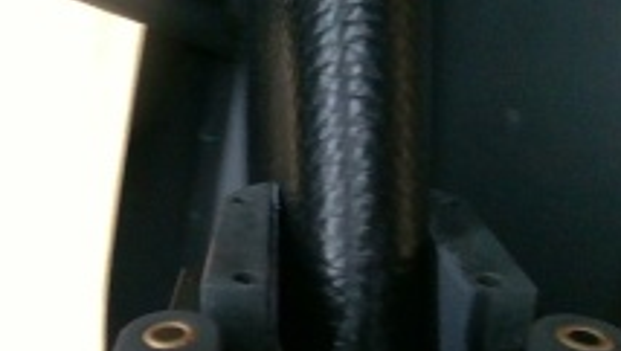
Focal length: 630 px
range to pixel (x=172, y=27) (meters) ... 0.166
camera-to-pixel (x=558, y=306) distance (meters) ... 0.135
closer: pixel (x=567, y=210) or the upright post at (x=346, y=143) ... upright post at (x=346, y=143)
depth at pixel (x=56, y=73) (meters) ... 0.257
